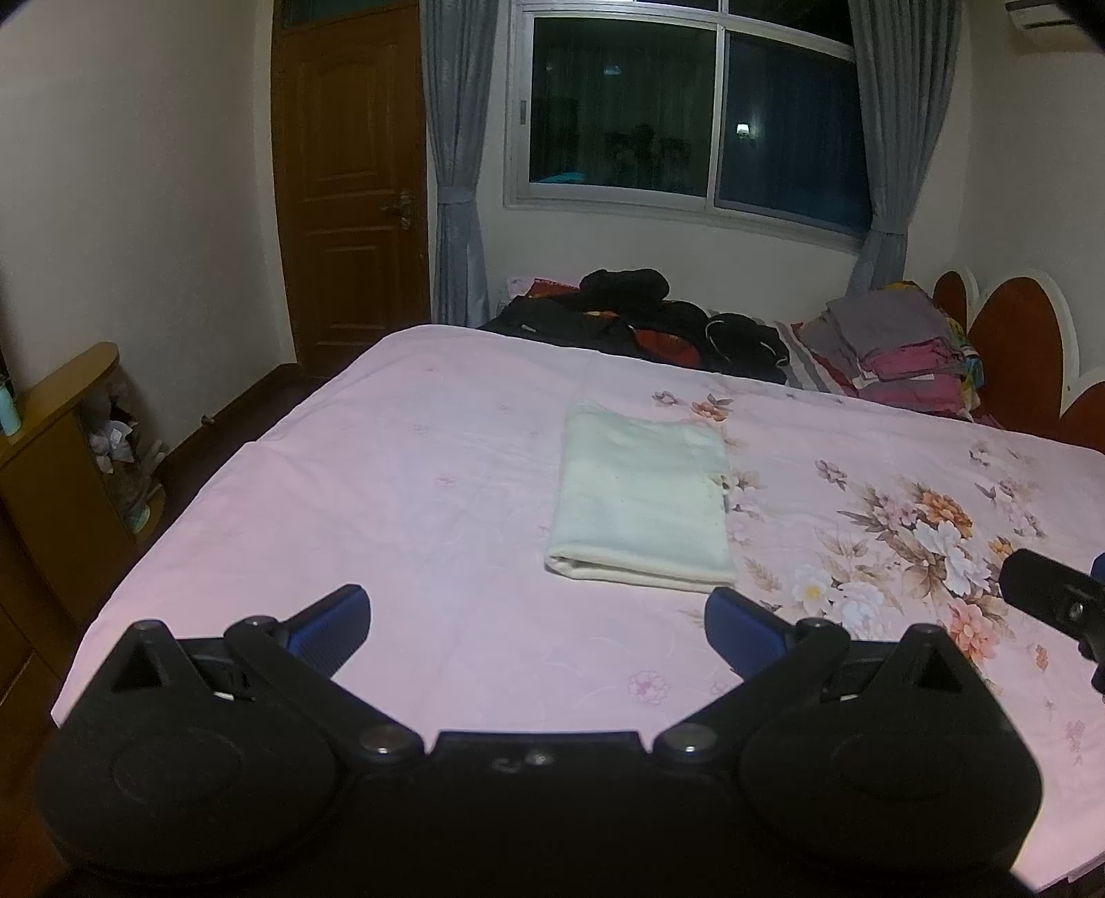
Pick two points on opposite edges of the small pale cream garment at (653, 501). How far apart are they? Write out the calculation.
Physical span: about 19.1 cm
Endpoints: (558, 487), (726, 512)
Span in the image = sqrt((726 - 558)^2 + (512 - 487)^2) = 170 px
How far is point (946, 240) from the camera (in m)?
1.661
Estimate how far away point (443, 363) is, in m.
0.823
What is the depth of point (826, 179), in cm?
176.1
